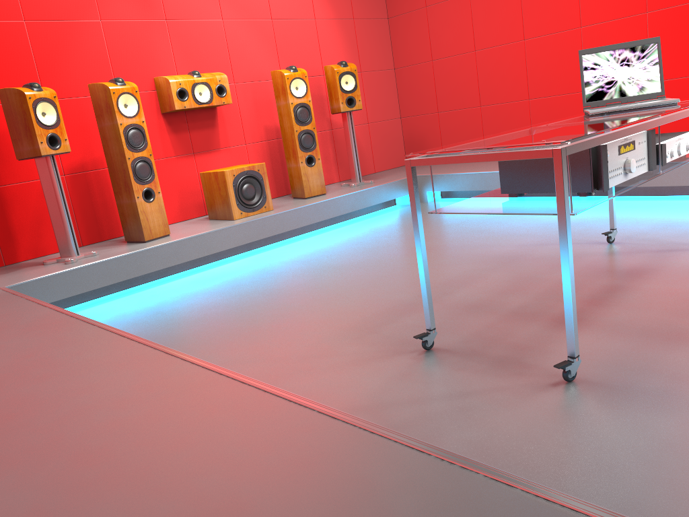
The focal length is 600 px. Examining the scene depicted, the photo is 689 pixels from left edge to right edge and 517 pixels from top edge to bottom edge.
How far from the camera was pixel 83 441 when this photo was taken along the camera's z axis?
129cm

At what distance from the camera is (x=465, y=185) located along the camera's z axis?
16.4 ft

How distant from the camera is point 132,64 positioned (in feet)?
14.2

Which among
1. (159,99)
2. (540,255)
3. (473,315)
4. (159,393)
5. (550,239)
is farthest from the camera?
(159,99)

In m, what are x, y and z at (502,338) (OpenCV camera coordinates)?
(0.56, 0.29, 2.12)

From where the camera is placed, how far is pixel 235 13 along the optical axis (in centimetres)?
489

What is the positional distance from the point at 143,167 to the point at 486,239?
2.23m

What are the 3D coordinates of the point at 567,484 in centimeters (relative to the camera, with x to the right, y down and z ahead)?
(48, 49, 129)

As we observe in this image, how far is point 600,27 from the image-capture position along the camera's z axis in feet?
15.3

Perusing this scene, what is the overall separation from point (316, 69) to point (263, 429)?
4766 mm

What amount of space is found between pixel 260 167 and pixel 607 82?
249 centimetres

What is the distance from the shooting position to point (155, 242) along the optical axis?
12.7ft

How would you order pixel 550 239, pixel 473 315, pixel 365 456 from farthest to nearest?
pixel 550 239 > pixel 473 315 > pixel 365 456

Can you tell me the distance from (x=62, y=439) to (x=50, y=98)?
277 cm

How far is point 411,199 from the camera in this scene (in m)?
2.00

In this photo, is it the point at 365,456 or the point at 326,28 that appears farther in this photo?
the point at 326,28

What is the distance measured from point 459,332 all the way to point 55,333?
4.83ft

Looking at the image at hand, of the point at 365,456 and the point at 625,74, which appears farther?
the point at 625,74

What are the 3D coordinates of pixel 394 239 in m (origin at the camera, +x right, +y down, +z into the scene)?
(0.34, -0.13, 4.03)

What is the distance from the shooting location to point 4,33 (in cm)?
376

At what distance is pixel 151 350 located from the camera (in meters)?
1.80

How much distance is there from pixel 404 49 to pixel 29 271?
13.7 ft

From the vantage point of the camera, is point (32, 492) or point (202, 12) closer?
point (32, 492)
